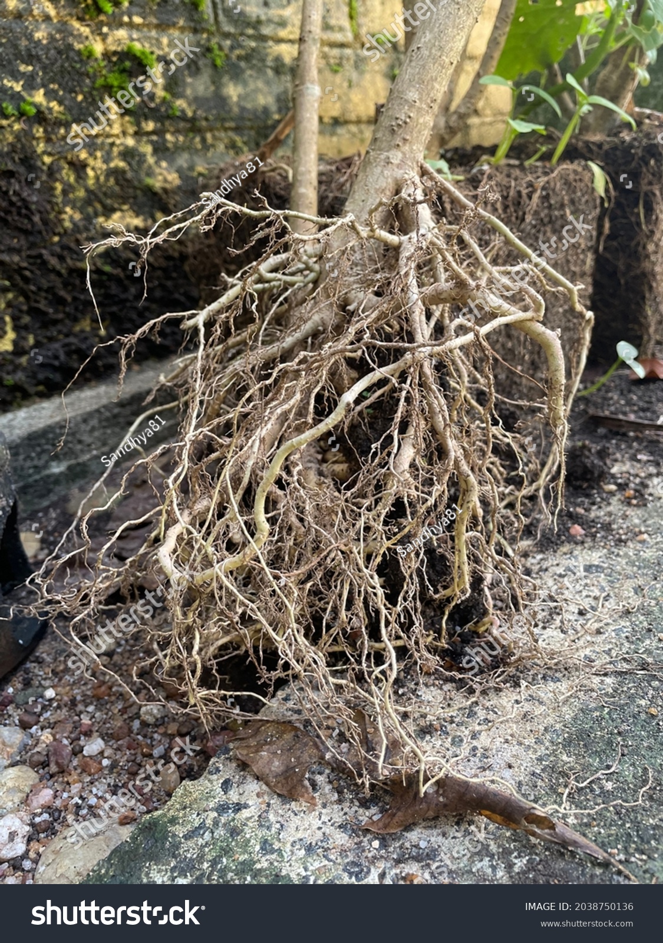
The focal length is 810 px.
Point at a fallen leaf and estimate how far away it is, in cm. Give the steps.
Pixel: (480, 805)
Opposite edges: (386, 785), (631, 875)
Apparent size = √((631 − 386)² + (875 − 785)²) = 261 px
Real size ≈ 11.0 cm
Depth = focal length × real size ÷ apparent size = 810 × 11.0 ÷ 261 = 34.1 cm
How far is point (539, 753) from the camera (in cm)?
36.1
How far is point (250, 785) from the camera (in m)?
0.37
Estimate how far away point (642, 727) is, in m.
0.37
